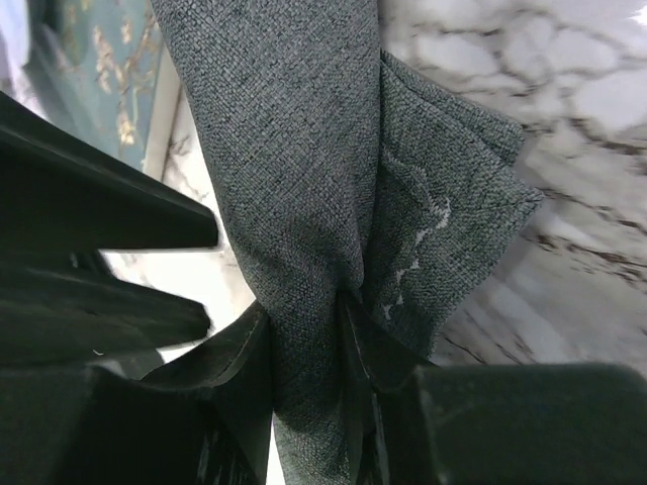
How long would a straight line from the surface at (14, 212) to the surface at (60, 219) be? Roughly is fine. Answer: 1cm
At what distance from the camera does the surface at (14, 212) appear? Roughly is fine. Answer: 9cm
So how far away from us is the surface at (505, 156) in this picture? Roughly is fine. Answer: 10cm
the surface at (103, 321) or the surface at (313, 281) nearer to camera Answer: The surface at (103, 321)
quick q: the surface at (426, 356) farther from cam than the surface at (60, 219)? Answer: Yes
